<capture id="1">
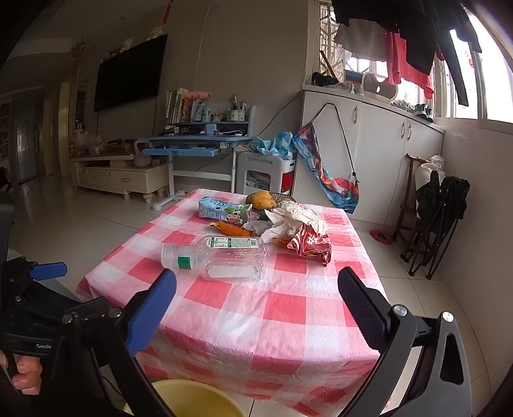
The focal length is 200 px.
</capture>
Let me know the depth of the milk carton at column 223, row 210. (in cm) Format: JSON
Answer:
{"estimate_cm": 44.8}
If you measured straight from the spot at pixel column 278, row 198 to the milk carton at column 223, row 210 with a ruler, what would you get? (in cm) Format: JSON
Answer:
{"estimate_cm": 19.6}
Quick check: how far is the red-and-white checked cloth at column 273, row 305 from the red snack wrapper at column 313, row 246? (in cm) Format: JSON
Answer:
{"estimate_cm": 15.6}
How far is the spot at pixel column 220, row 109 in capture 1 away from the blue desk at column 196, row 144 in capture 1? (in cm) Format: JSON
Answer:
{"estimate_cm": 55.1}
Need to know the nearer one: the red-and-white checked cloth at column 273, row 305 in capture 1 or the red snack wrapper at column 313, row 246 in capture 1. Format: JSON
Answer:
{"estimate": "red-and-white checked cloth"}
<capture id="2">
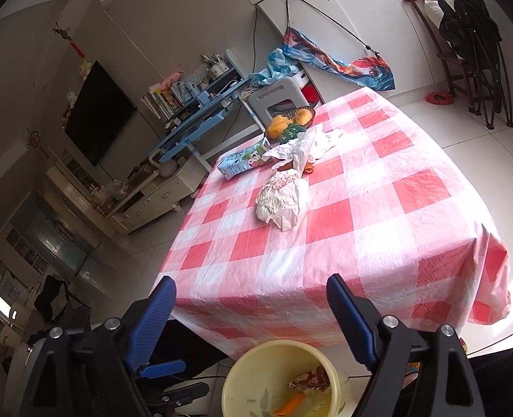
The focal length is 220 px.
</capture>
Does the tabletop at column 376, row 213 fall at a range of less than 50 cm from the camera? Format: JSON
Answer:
{"estimate": true}
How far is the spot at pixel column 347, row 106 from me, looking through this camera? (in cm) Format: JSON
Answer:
{"estimate_cm": 43.9}
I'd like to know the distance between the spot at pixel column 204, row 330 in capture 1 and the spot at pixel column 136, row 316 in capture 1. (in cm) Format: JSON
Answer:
{"estimate_cm": 17.1}
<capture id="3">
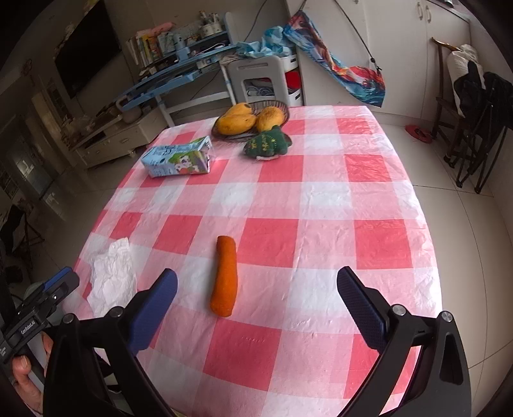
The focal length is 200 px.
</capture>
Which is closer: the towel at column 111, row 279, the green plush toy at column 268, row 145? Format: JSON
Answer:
{"estimate": "towel"}
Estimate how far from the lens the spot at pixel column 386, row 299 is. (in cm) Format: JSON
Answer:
{"estimate_cm": 12.4}
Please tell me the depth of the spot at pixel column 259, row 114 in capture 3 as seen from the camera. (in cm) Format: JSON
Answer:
{"estimate_cm": 31.4}
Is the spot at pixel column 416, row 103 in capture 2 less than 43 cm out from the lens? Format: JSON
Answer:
{"estimate": false}
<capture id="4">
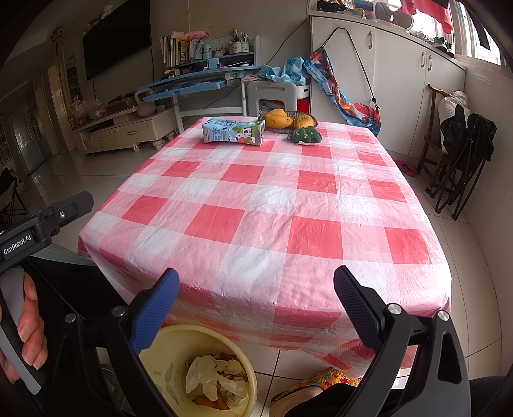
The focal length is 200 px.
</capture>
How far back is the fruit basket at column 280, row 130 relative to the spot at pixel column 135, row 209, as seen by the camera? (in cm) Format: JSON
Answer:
{"estimate_cm": 17.3}
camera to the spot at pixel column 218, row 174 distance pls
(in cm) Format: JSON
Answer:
{"estimate_cm": 30.0}
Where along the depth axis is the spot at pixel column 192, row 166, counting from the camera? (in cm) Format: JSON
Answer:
{"estimate_cm": 32.6}
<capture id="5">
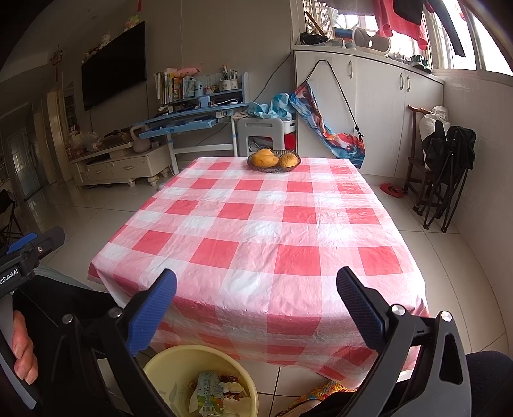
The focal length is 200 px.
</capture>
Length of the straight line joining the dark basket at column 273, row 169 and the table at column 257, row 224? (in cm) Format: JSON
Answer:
{"estimate_cm": 22.3}
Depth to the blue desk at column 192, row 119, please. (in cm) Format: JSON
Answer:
{"estimate_cm": 112.6}
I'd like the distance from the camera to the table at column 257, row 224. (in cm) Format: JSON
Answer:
{"estimate_cm": 31.6}
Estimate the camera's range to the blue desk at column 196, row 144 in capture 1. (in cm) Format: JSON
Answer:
{"estimate_cm": 115.3}
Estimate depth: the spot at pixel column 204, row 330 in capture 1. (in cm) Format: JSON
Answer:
{"estimate_cm": 20.4}
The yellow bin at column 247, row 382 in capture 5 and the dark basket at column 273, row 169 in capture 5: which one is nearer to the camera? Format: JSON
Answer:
{"estimate": "yellow bin"}
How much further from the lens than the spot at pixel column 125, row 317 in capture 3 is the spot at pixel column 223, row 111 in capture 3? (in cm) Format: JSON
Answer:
{"estimate_cm": 131.7}
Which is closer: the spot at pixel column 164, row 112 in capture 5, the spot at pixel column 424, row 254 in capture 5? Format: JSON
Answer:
{"estimate": "spot at pixel column 424, row 254 in capture 5"}
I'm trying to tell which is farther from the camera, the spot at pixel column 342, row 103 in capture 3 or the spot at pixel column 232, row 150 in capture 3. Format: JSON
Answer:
{"estimate": "spot at pixel column 342, row 103 in capture 3"}
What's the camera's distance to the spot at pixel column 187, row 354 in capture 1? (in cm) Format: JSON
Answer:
{"estimate_cm": 21.2}
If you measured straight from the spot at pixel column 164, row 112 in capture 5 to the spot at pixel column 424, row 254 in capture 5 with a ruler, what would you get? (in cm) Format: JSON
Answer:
{"estimate_cm": 199.3}
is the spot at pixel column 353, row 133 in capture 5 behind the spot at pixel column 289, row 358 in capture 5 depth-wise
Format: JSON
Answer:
{"estimate": true}
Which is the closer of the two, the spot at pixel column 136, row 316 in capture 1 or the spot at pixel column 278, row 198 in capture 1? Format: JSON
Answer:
{"estimate": "spot at pixel column 136, row 316 in capture 1"}
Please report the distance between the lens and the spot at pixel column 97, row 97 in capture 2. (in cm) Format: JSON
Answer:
{"estimate_cm": 152.6}
